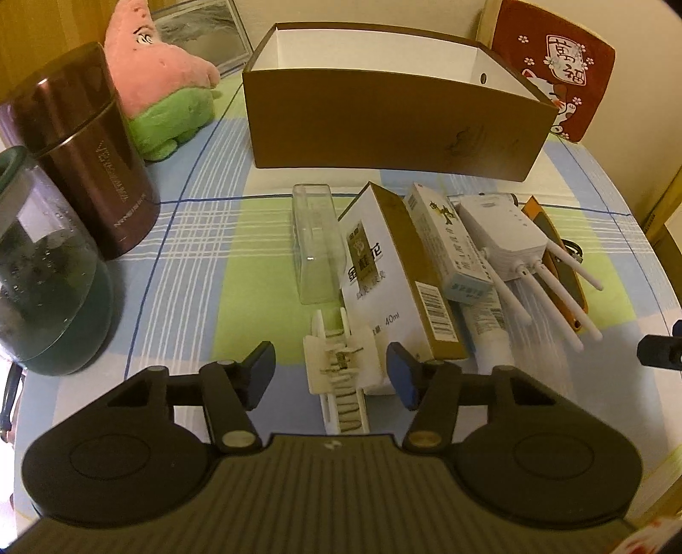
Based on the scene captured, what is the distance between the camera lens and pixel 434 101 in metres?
0.267

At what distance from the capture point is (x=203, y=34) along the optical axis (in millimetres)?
419

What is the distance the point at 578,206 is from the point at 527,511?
17.77 inches

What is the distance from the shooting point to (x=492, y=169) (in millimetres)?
339

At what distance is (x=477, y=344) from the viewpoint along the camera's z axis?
20.9cm

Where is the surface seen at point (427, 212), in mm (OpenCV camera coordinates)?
(79, -49, 252)

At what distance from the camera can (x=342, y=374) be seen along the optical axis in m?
0.172

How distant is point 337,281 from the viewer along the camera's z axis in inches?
9.07

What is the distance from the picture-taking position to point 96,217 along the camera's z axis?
223 mm

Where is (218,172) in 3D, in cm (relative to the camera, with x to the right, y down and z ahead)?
(-13.0, -11.3, 33.6)

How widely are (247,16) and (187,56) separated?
317mm

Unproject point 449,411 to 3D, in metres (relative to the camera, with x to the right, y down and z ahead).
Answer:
(0.029, 0.035, 0.070)

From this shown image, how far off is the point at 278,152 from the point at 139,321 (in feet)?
0.720

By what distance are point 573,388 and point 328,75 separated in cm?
35.1

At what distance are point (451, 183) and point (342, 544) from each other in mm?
363

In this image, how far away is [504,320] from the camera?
0.241 meters

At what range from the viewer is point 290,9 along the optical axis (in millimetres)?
480

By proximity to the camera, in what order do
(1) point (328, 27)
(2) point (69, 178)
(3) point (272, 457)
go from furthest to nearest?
(1) point (328, 27) > (2) point (69, 178) > (3) point (272, 457)

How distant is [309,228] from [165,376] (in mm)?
157

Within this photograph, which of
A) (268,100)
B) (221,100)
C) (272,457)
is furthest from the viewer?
(221,100)

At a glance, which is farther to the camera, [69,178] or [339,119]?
[339,119]

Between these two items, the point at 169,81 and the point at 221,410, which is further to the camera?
the point at 169,81

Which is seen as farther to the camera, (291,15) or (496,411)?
(291,15)
